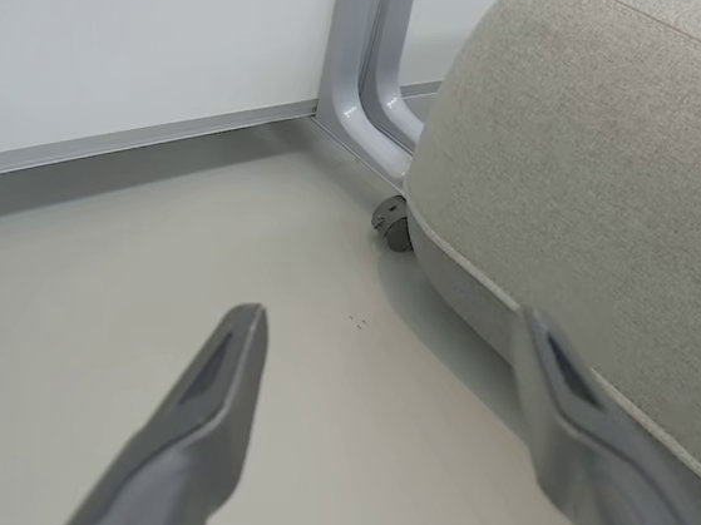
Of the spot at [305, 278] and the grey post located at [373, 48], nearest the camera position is the spot at [305, 278].
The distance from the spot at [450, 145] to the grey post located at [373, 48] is 287 millimetres.
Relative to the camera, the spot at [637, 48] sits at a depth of 366 millimetres.
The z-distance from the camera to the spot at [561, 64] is 394 millimetres.
